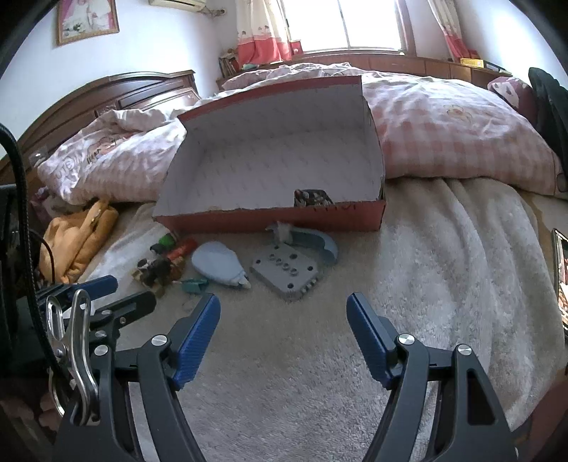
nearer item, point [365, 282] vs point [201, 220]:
point [365, 282]
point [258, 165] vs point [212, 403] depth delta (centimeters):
18
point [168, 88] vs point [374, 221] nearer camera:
point [374, 221]
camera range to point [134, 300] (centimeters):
13
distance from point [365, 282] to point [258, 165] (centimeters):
21
